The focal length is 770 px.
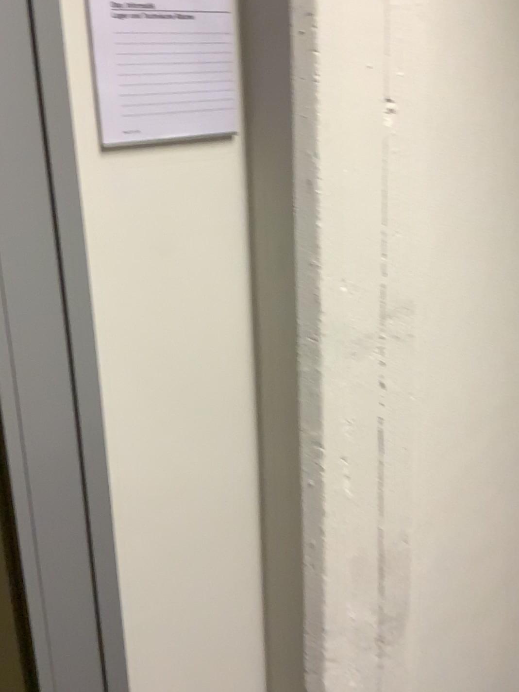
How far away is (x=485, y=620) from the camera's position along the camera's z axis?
175cm

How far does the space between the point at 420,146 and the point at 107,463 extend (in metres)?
0.67

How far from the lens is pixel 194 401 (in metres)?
1.15

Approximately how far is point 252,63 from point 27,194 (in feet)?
1.18

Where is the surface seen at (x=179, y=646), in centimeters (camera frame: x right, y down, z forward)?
(-13, 47, 125)

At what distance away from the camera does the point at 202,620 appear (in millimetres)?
1273

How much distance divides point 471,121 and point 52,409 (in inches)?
32.6

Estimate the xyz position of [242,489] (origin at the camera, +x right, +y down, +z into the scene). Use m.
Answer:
(-0.03, 0.23, 1.26)

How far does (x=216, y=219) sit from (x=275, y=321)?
0.17 metres

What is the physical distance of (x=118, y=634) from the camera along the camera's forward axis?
114 cm

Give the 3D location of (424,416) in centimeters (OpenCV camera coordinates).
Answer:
(29, 12, 139)

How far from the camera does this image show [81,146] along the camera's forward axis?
925mm

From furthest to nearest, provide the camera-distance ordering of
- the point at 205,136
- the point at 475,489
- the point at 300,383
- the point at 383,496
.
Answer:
the point at 475,489 > the point at 383,496 > the point at 300,383 > the point at 205,136

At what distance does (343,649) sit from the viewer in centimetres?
135

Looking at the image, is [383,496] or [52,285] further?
[383,496]

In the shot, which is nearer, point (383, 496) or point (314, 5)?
point (314, 5)

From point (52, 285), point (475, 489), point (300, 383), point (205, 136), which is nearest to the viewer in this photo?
point (52, 285)

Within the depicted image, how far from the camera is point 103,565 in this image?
1.09 m

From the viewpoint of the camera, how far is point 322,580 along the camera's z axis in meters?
1.26

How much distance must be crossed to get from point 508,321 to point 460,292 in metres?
0.20

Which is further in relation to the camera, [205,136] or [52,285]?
[205,136]

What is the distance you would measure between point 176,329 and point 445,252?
51 centimetres

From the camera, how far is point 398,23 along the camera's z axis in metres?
1.08
